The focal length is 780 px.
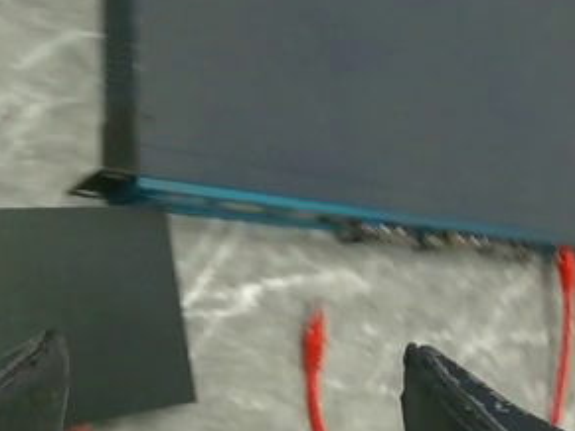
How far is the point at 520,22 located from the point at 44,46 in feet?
1.181

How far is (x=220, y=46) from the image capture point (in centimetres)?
41.2

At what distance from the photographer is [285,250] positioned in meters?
0.459

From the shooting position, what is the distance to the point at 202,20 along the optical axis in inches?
16.12

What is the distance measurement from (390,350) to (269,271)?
0.101 m

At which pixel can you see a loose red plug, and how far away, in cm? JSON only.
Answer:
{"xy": [313, 331], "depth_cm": 44.5}

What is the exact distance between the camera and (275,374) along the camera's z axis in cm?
43.3

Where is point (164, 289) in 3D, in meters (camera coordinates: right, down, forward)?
(-0.060, 0.036, 0.376)

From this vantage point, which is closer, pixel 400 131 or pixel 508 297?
pixel 400 131

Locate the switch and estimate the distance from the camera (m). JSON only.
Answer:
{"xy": [346, 24], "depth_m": 0.476}

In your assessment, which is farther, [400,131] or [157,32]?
[400,131]

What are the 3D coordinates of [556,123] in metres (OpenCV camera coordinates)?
(0.200, -0.068, 0.588)

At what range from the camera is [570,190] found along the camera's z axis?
57.8 centimetres

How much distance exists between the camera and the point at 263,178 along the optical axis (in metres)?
0.407

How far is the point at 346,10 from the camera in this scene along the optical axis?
479mm

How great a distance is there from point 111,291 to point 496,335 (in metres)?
0.309

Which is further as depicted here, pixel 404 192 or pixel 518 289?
pixel 518 289

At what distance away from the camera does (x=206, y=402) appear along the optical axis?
0.402 m

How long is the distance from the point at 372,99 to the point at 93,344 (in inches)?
8.95
